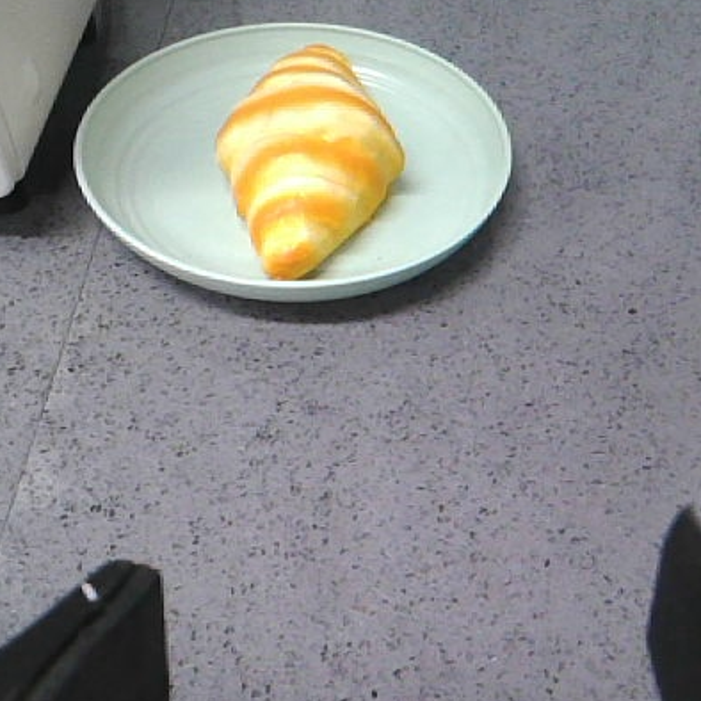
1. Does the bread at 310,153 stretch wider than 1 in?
Yes.
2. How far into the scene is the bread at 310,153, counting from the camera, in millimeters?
368 mm or so.
